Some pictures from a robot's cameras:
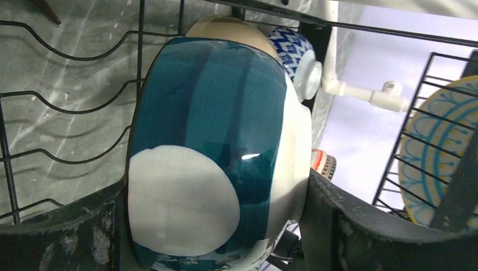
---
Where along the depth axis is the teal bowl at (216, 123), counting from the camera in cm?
9.4 centimeters

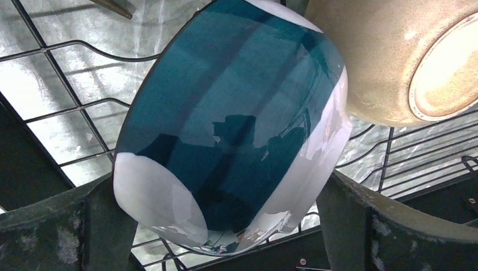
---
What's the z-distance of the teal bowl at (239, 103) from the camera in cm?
8.6 centimeters

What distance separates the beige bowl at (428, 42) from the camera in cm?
12.2 centimeters

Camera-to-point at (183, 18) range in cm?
17.6 centimeters

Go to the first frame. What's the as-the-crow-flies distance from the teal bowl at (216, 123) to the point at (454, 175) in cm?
16.4 centimeters

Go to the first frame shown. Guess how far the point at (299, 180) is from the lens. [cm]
11.3 centimeters

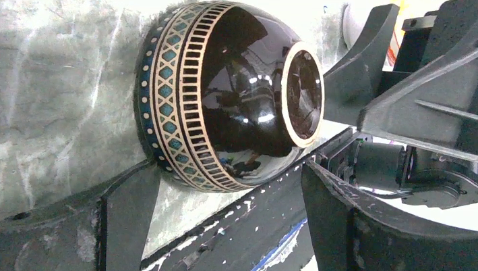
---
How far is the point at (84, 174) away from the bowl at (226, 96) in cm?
7.0 centimeters

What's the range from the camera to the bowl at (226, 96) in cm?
12.4 centimeters

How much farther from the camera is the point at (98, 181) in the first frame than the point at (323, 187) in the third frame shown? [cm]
13.7 centimeters

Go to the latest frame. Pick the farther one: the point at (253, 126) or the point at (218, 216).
The point at (218, 216)

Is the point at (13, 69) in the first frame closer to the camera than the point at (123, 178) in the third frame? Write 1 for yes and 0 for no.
0

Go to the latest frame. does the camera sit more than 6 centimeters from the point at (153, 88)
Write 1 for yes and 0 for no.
1

